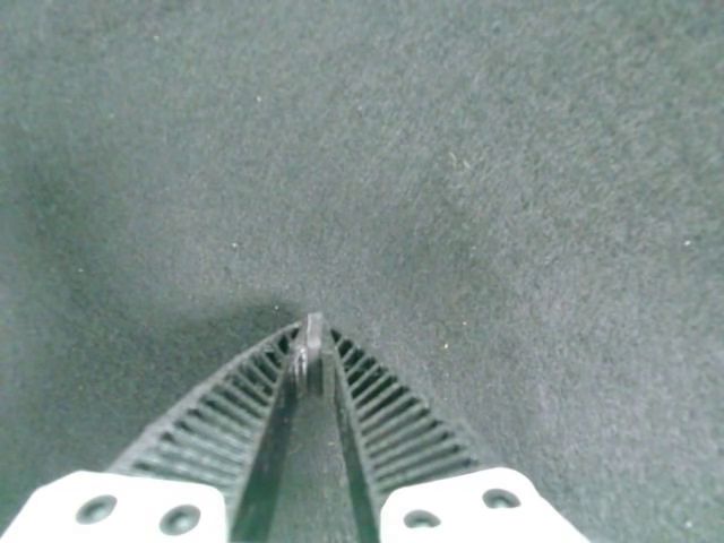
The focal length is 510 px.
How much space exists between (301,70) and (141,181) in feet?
0.197

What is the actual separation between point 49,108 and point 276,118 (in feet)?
0.256

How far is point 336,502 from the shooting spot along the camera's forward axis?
14.4cm

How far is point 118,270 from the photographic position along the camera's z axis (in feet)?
0.522

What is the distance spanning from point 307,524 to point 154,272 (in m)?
0.087

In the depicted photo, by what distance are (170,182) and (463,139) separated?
0.089 m

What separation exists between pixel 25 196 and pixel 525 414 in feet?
0.540

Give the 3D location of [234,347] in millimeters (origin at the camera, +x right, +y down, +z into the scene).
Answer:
(-38, 21, 151)

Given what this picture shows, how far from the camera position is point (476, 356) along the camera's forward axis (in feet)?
0.461

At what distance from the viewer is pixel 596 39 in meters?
0.139

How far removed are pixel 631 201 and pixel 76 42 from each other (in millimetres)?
176

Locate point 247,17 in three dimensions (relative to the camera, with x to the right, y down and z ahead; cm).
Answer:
(-3.5, -7.9, 15.7)

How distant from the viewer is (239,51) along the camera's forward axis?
0.156 m

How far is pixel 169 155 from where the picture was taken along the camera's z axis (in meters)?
0.159

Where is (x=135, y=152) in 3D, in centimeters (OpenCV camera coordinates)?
(-7.1, -3.9, 16.1)

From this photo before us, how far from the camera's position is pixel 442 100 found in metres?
0.145

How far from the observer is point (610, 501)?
0.133m

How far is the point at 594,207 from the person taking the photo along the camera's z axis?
0.450 ft
